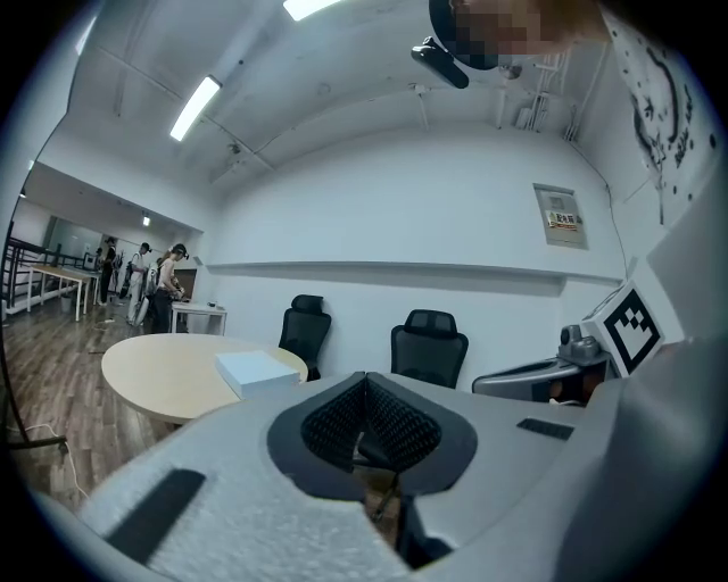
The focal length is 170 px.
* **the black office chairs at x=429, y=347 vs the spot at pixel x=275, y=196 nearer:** The black office chairs at x=429, y=347
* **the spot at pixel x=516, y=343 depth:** 91.8 centimetres
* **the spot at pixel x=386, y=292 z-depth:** 131.9 centimetres
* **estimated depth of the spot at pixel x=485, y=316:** 103.1 centimetres
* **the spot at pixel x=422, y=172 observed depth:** 126.7 centimetres
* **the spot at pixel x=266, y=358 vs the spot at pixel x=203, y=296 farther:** The spot at pixel x=203, y=296
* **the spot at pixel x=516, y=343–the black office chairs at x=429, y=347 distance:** 64.2 centimetres
